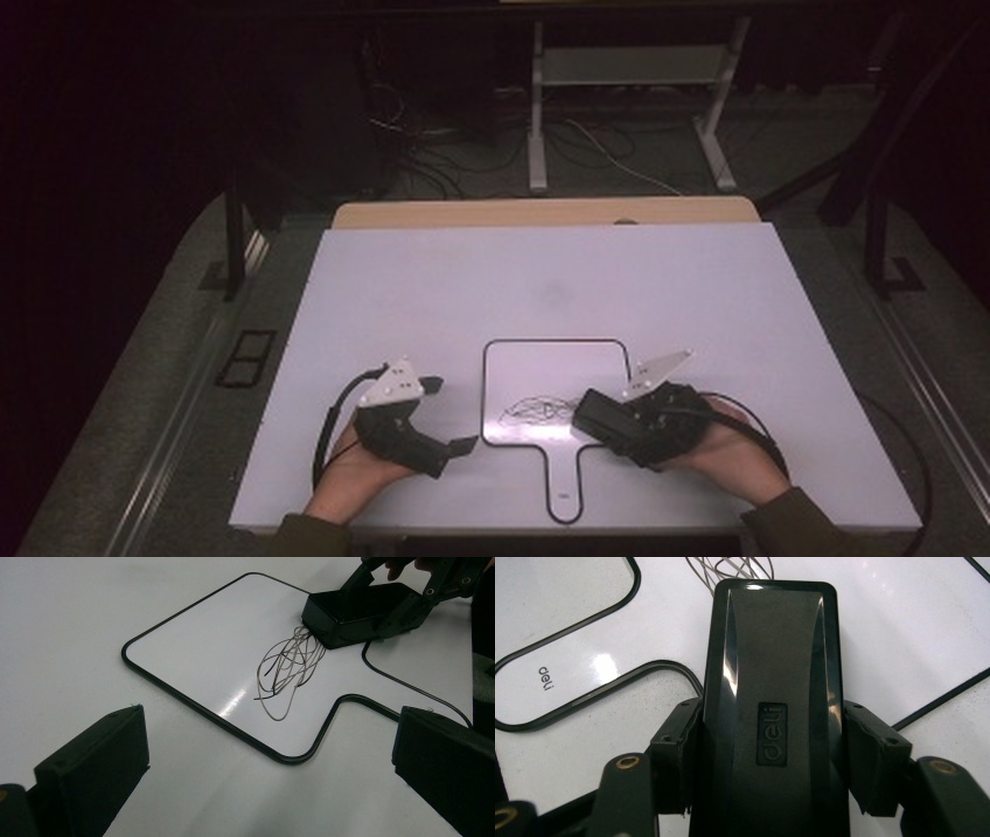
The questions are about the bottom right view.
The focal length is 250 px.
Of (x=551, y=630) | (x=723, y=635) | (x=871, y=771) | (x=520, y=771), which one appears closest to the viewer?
(x=871, y=771)

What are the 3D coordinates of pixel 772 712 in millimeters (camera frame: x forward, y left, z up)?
(76, -9, -5)

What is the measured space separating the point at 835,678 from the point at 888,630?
7.0 centimetres

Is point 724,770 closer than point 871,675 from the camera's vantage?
Yes

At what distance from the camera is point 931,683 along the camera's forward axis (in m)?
0.117

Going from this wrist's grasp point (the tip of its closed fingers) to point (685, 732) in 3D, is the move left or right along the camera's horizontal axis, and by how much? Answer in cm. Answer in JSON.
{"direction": "left", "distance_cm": 2.4}

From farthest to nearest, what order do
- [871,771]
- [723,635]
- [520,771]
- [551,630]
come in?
[551,630]
[520,771]
[723,635]
[871,771]

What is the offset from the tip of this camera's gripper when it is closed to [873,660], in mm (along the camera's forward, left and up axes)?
(9, -54, 24)

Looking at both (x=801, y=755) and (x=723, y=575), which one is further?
(x=723, y=575)

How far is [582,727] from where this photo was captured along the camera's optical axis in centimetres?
11.8

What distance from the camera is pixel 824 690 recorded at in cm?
7.7

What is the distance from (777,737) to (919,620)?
107 mm

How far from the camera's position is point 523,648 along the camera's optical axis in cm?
13.0

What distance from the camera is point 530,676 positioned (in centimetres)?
12.5

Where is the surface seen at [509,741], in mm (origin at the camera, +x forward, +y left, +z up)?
(117, 108, -21)

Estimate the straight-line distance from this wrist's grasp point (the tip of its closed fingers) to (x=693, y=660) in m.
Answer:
0.042

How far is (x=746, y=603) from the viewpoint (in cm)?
8.7

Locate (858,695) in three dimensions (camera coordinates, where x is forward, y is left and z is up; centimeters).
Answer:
(11.6, -5.4, 0.1)

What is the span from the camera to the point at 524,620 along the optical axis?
137 millimetres

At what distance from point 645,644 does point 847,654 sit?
3.92 inches

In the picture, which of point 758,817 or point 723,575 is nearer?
point 758,817

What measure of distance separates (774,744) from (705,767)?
0.82 inches

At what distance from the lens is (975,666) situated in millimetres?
118

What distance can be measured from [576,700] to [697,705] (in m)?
0.074

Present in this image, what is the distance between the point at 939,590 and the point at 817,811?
135 millimetres

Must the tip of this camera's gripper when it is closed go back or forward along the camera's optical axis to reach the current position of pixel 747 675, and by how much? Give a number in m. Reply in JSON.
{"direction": "back", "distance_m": 0.033}

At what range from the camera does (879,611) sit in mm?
128
